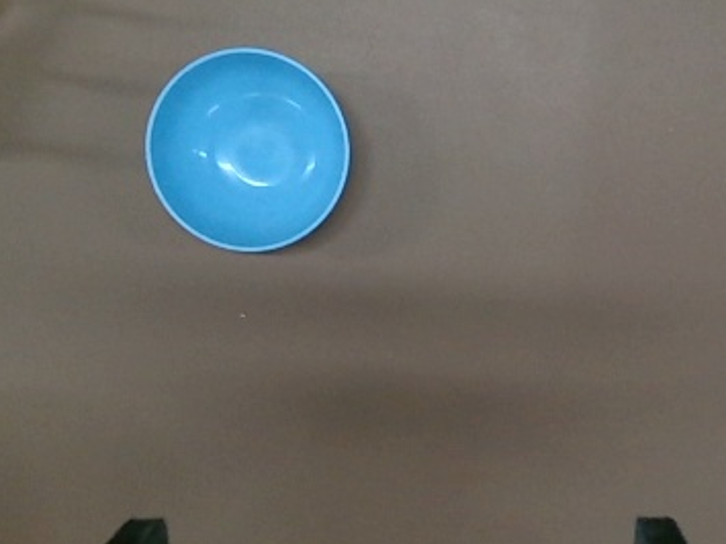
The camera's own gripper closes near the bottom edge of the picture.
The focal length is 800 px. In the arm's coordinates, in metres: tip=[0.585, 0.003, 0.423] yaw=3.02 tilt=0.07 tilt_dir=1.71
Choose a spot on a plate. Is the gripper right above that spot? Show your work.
Plate: pixel (250, 150)
Going straight down, the gripper lands at: (431, 232)
Gap right in the picture: about -0.128 m
Gap up in the picture: about 0.064 m
Picture right, in the arm's axes = (cos(yaw), sin(yaw)) = (cos(3.02), sin(3.02)) = (-0.993, 0.121)
Picture up, in the arm's axes = (-sin(yaw), cos(yaw)) = (-0.121, -0.993)
Move = gap right * picture right + gap up * picture up = -0.128 * (-0.993, 0.121) + 0.064 * (-0.121, -0.993) = (0.119, -0.079) m
Target = tip + move = (0.585, 0.003) + (0.119, -0.079) = (0.704, -0.076) m
Distance to move = sqrt(0.119^2 + (-0.079)^2) = 0.143 m
Lined up (within 0.02 m)? 0.143 >= 0.02, so no
